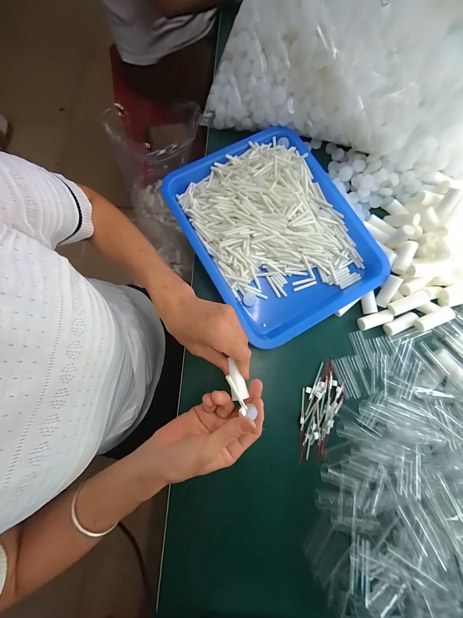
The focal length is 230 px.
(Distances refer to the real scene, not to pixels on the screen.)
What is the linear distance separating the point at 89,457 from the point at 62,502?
0.069 metres

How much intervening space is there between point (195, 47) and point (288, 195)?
695mm

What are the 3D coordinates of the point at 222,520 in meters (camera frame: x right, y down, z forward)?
(-0.013, 0.301, 0.324)

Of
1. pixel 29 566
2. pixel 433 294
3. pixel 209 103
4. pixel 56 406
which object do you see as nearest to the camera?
pixel 56 406

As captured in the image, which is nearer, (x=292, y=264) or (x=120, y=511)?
(x=120, y=511)

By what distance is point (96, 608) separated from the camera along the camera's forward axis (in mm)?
1113

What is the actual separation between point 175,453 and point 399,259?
0.417 m

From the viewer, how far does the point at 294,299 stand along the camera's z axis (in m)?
0.373

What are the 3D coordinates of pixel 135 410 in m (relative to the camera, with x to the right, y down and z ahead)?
(-0.156, 0.165, 0.370)

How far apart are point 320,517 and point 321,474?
0.051 meters

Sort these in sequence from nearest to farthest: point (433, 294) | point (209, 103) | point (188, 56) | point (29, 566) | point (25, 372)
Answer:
point (25, 372)
point (29, 566)
point (433, 294)
point (209, 103)
point (188, 56)

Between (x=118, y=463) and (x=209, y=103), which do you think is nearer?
(x=118, y=463)

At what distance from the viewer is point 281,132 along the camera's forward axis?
1.330 ft

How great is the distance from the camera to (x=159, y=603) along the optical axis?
28.5 cm

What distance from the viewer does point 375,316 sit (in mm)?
361

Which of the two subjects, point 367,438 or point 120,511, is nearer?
point 120,511

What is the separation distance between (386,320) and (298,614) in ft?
1.311

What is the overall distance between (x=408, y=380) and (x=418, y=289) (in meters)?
0.139

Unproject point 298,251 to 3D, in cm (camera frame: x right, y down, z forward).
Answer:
(10.9, -9.3, 37.4)

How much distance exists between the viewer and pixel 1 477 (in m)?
0.183

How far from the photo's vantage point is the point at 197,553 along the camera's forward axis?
0.308 metres

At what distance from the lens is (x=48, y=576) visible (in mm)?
253

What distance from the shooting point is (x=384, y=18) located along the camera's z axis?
0.326 metres
